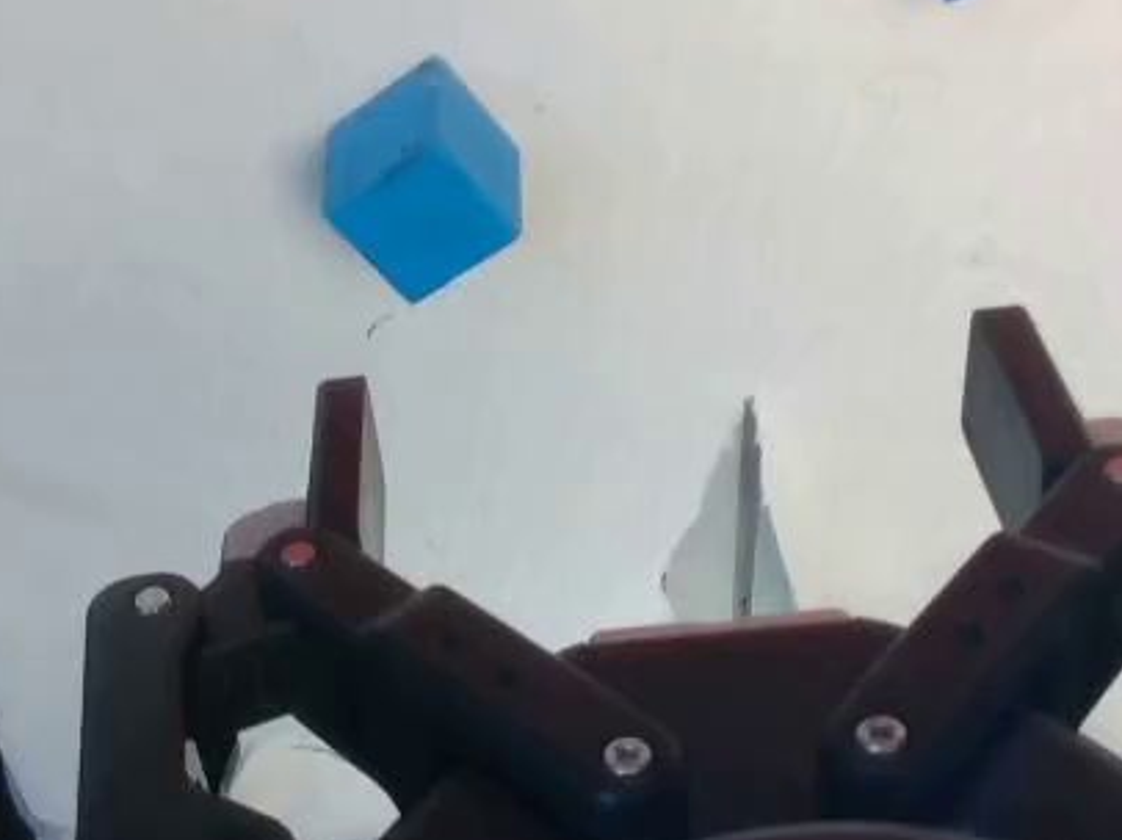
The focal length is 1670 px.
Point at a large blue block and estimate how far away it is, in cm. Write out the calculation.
Position in the image: (424, 178)
Edge pixels: (365, 100), (477, 264)
Size in pixels = sqrt((477 - 365)^2 + (264 - 100)^2) = 199 px
Actual size ≈ 6.7 cm
Depth = focal length * actual size / size in pixels = 1670 * 6.7 / 199 = 56.2 cm
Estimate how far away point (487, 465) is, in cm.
71.6
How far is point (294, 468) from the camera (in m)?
0.72
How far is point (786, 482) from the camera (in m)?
0.72
